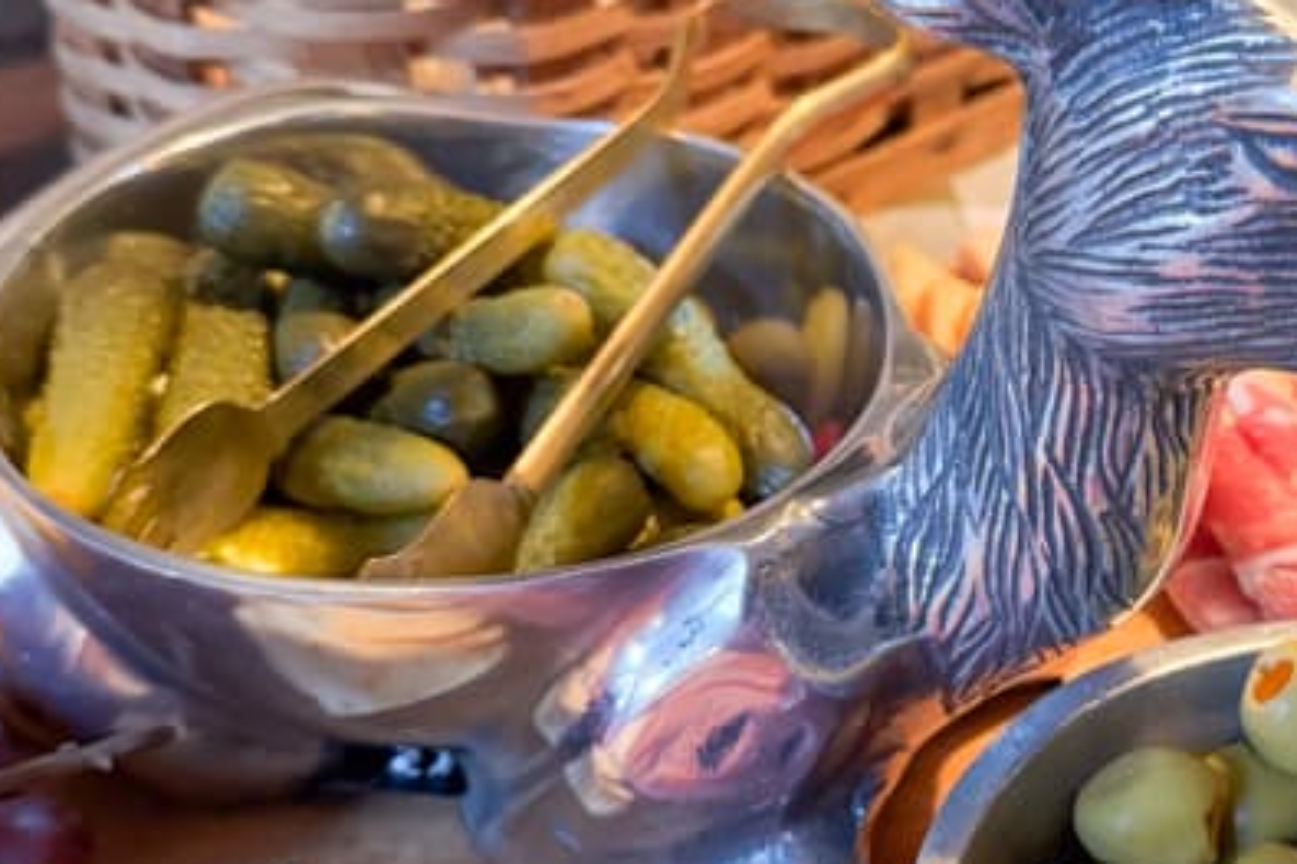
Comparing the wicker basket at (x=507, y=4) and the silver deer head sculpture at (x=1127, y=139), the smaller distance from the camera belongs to the silver deer head sculpture.
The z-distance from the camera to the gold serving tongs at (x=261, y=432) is 53.7 centimetres.
